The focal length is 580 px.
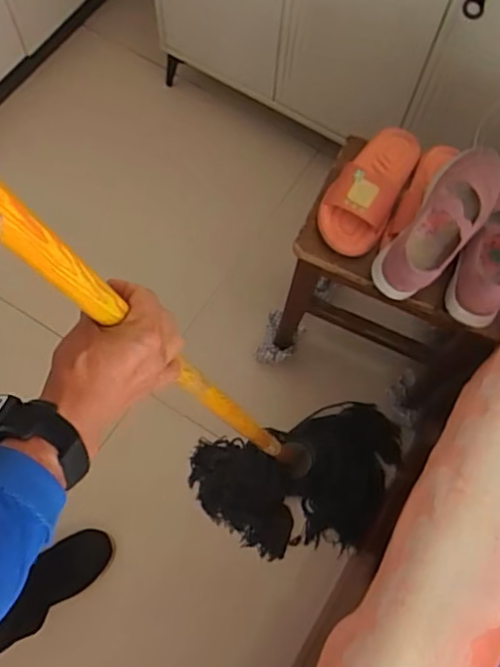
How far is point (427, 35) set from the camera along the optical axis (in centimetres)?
106.4

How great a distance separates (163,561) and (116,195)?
1.107 metres

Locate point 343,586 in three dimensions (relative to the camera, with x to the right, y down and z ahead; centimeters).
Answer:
(18.6, 50.5, 112.9)

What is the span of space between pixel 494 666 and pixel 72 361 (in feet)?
1.889

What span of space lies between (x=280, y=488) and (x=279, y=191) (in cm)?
82.2

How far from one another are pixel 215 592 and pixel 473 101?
1.069 metres

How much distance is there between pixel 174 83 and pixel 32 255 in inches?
54.87

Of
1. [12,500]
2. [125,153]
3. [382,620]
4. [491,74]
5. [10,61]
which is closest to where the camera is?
[12,500]

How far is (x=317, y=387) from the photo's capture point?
171.5cm

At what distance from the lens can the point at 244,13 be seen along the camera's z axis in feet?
4.182

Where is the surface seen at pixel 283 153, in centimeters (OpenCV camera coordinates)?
(8.8, -47.4, 156.4)

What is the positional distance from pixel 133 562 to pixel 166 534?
0.287 feet

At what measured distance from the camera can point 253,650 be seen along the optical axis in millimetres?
1111

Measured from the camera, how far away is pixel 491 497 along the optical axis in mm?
705

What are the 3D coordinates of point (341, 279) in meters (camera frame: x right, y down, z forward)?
(0.147, -0.085, 0.940)

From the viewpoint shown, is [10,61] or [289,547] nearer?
[289,547]

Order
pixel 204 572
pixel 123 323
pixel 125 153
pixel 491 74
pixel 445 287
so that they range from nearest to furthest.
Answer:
pixel 123 323 → pixel 445 287 → pixel 491 74 → pixel 204 572 → pixel 125 153

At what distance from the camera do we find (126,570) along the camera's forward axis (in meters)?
1.174

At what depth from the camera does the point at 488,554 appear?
675mm

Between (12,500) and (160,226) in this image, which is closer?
(12,500)

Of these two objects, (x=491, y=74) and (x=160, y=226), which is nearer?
(x=491, y=74)

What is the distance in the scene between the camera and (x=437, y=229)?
2.761ft

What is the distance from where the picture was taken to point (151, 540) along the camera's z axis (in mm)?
1174
